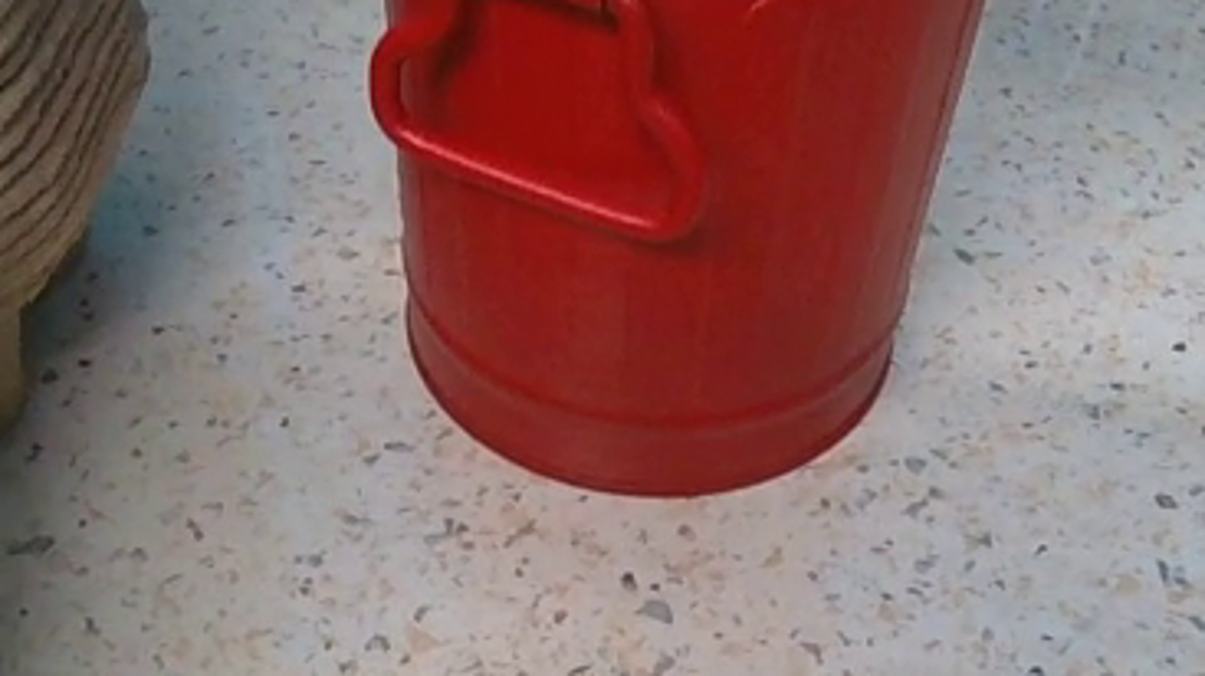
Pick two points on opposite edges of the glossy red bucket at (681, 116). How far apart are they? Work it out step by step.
True span ≈ 8.1 cm
Edge pixels: (369, 93), (957, 93)
Apparent span = 957 − 369 = 588 px
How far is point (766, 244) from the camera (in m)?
0.175
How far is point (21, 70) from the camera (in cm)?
17.2
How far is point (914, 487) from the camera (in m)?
0.219
